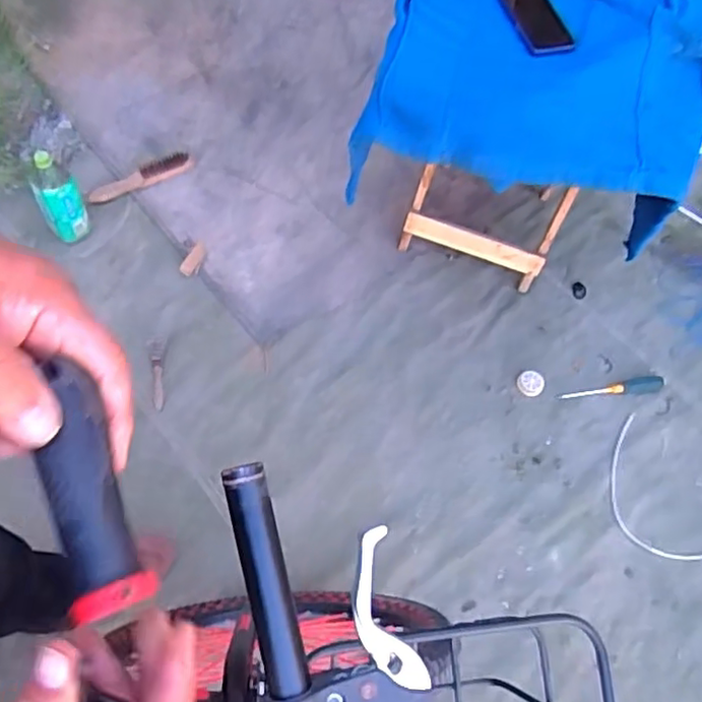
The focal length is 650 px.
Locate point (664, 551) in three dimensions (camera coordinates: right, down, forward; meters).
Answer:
(0.561, 0.361, 1.200)

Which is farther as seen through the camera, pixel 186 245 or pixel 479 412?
pixel 186 245

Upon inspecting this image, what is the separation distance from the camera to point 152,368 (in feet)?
4.308

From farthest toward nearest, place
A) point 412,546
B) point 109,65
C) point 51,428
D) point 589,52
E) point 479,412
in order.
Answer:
point 109,65, point 479,412, point 412,546, point 589,52, point 51,428

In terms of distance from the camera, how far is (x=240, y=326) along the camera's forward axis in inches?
53.78

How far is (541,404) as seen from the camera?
4.294 ft

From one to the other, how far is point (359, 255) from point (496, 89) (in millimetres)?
483

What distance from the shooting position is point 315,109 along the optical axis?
1.699 m

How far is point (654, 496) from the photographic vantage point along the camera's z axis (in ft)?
4.099

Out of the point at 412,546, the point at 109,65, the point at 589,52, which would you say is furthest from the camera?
the point at 109,65

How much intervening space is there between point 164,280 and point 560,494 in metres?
0.931

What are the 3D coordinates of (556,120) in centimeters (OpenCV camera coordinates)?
(30.7, -34.9, 101.0)

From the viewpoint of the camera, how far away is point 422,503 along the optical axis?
122.6 cm

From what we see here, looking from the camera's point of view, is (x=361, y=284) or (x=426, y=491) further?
(x=361, y=284)

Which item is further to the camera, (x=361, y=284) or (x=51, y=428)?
(x=361, y=284)

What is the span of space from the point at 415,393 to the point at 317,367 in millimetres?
206

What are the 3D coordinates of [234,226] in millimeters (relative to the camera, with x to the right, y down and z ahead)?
(-270, -286, 1467)

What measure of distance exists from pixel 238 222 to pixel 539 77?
0.714 meters

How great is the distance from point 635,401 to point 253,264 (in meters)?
0.837

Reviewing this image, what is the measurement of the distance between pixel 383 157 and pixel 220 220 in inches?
15.58

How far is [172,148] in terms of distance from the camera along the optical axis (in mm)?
1567

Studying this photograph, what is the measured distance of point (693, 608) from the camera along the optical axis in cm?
117.3

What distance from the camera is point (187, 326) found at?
136.6 cm
